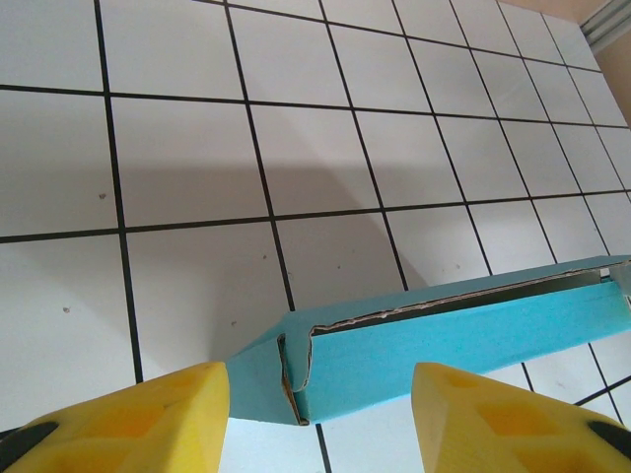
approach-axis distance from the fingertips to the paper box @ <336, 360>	1.2 inches
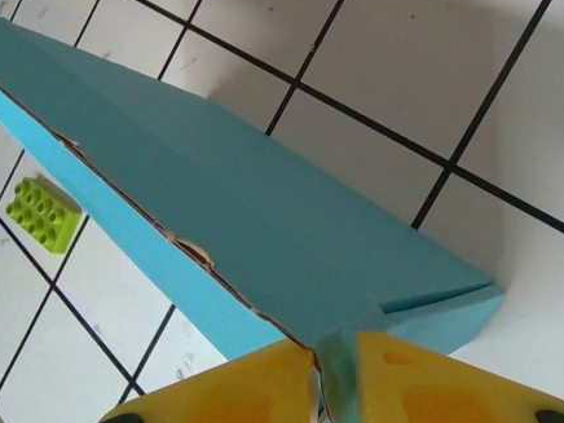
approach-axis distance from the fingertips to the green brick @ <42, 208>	9.3 inches
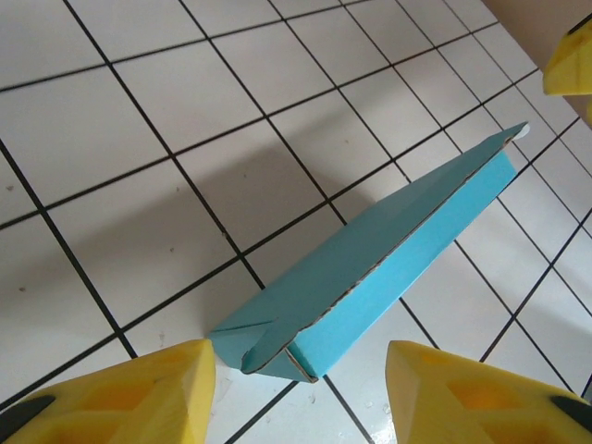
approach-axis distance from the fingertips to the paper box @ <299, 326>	1.8 inches
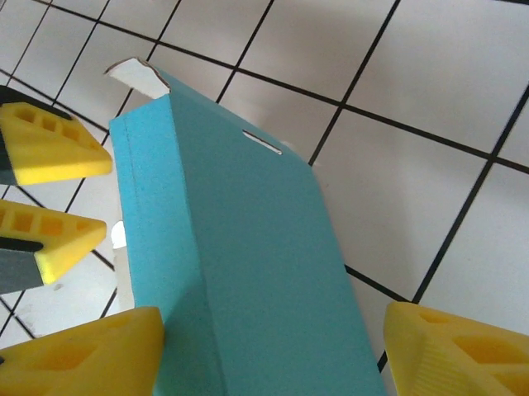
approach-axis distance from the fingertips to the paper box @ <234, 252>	0.8 inches
